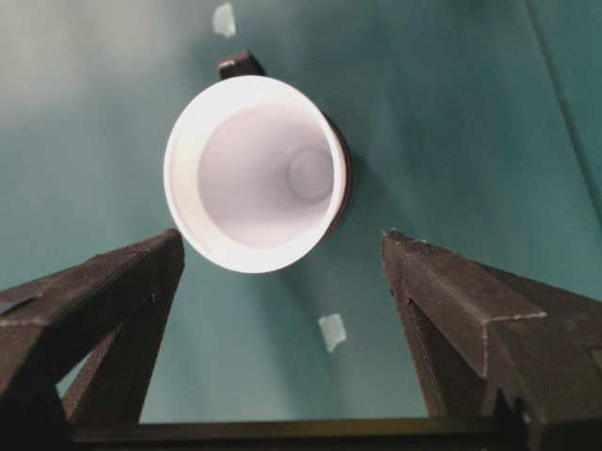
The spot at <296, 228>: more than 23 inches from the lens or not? No
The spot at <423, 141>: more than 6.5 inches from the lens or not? Yes
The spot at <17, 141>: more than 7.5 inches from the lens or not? Yes
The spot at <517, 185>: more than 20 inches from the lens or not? No
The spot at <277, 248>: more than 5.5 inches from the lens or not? Yes
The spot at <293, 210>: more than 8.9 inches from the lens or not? Yes
